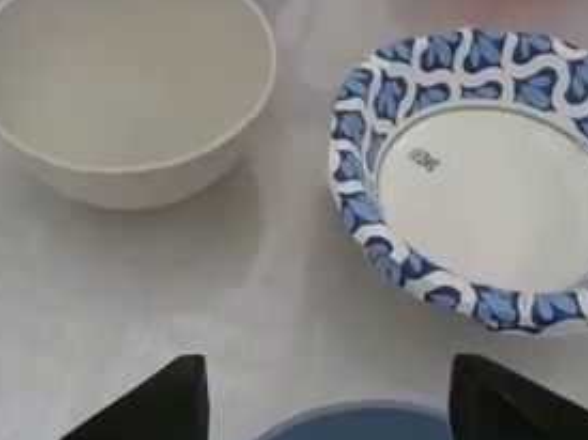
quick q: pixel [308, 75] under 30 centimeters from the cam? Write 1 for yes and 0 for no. 0
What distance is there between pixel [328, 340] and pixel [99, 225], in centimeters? 13.4 centimeters.
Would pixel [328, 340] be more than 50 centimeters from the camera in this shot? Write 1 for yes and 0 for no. 0
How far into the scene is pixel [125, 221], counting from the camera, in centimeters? 36.6 centimeters.
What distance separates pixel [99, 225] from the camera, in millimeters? 362 millimeters.
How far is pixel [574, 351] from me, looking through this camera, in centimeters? 34.9 centimeters.
